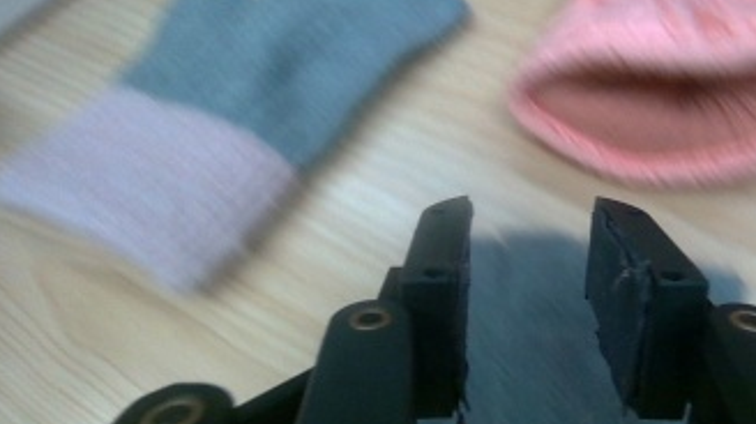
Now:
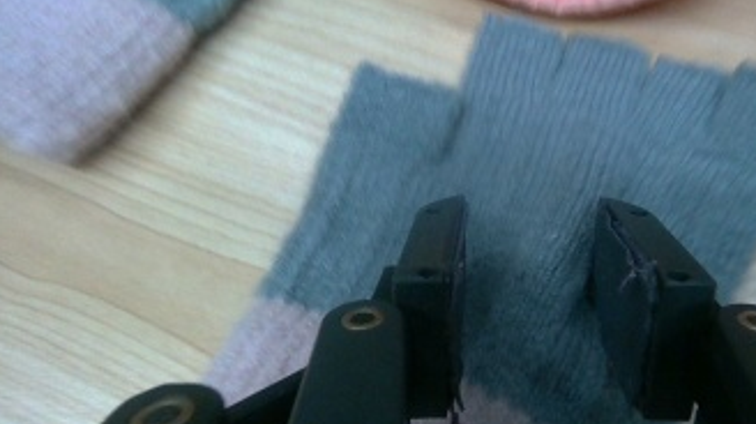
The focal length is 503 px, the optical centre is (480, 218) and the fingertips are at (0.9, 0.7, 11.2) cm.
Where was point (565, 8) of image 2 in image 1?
[632, 176]
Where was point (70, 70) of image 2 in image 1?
[199, 212]
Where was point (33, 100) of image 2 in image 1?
[170, 241]
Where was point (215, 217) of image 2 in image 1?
[304, 349]
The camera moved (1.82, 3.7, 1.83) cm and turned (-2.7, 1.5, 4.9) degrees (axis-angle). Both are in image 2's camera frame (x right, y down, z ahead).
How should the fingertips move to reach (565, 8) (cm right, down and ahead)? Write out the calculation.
Same point in image 1: (632, 176)
Lens distortion: small
Corrected for the turn = (632, 176) rotated by (2.7, -1.5, -4.9) degrees = (613, 140)
Parallax in y = 140 - 8 = 132 px
Pixels from centre = 140 - 218 = -78 px
Depth = (focal length * move down - pixels from centre * move ahead) / parallax = (503 * 3.7 - (-78) * 1.83) / 132 = (1861.1 - (-142.74)) / 132 = 2003.84 / 132 = 15.2 cm
Right of the camera = (x - centre x) * depth / focal length = (565 - 480) * 15.2 / 503 = 2.6 cm
Down from the camera = (y - centre y) * depth / focal length = (8 - 218) * 15.2 / 503 = -6.3 cm
From the fingertips = (right, down, depth) - fingertips = (2.6, -6.3, 15.2) - (0.9, 0.7, 11.2) = (1.7, -7.0, 4.0) cm
Between the fingers? no
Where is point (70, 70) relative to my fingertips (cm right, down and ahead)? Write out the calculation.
Same point in image 1: (199, 212)
Lens distortion: small
Corrected for the turn = (199, 212) rotated by (2.7, -1.5, -4.9) degrees = (181, 213)
Parallax in y = 213 - 70 = 143 px
Pixels from centre = 213 - 218 = -5 px
Depth = (focal length * move down - pixels from centre * move ahead) / parallax = (503 * 3.7 - (-5) * 1.83) / 143 = (1861.1 - (-9.15)) / 143 = 1870.25 / 143 = 13.1 cm
Right of the camera = (x - centre x) * depth / focal length = (70 - 480) * 13.1 / 503 = -10.7 cm
Down from the camera = (y - centre y) * depth / focal length = (70 - 218) * 13.1 / 503 = -3.9 cm
From the fingertips = (right, down, depth) - fingertips = (-10.7, -3.9, 13.1) - (0.9, 0.7, 11.2) = (-11.6, -4.6, 1.9) cm
Between the fingers? no
